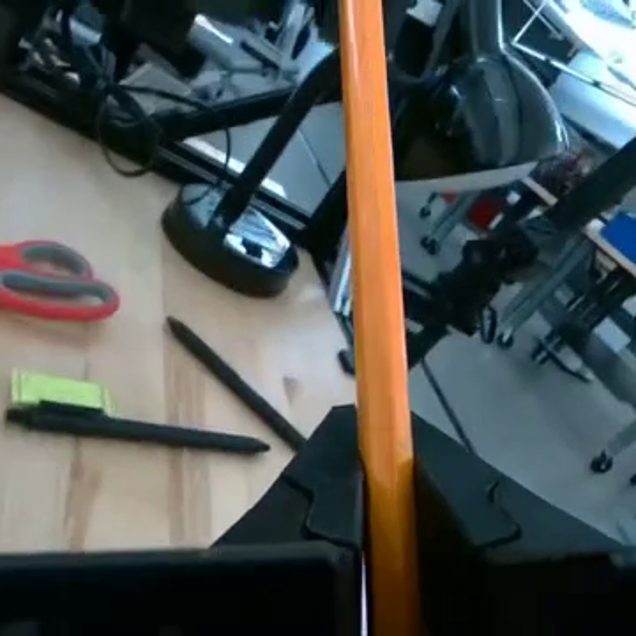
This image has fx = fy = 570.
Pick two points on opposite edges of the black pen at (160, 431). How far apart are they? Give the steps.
Physical size ≈ 13.9 cm
Edges: (8, 411), (267, 446)
Apparent size = √((267 − 8)² + (446 − 411)²) = 261 px
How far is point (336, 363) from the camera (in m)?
0.488
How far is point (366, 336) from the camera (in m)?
0.084
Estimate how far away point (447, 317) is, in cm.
75.3
